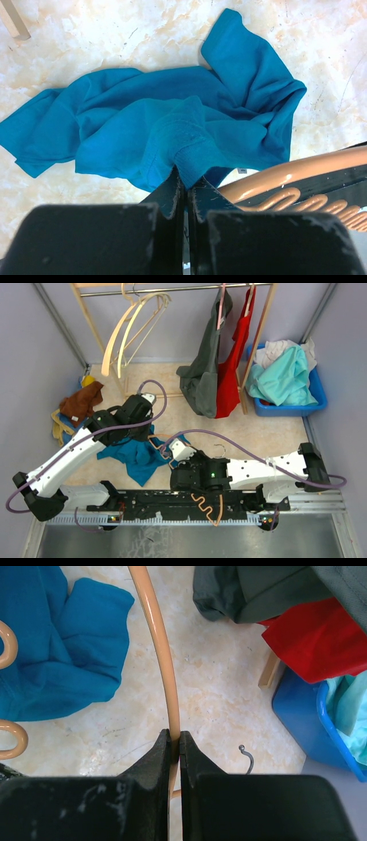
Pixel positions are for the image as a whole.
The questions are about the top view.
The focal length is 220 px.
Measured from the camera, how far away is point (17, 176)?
37.0 cm

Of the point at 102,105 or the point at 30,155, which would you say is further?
the point at 30,155

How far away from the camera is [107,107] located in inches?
12.45

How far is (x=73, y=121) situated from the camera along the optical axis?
0.320m

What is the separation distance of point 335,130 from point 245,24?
228mm

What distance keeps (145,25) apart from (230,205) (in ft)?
1.008

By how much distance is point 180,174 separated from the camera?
0.115 metres

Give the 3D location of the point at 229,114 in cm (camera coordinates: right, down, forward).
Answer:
(6.0, -3.2, 31.1)

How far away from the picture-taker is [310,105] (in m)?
0.354

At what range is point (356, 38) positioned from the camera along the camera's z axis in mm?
329

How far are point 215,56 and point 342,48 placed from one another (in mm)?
197

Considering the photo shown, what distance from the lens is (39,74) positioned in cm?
32.7

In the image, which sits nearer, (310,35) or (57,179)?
(310,35)

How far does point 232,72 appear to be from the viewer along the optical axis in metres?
0.308

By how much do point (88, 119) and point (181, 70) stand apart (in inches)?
5.76

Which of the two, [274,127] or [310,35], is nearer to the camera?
[274,127]

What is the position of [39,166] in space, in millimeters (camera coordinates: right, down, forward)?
(-235, 46, 354)
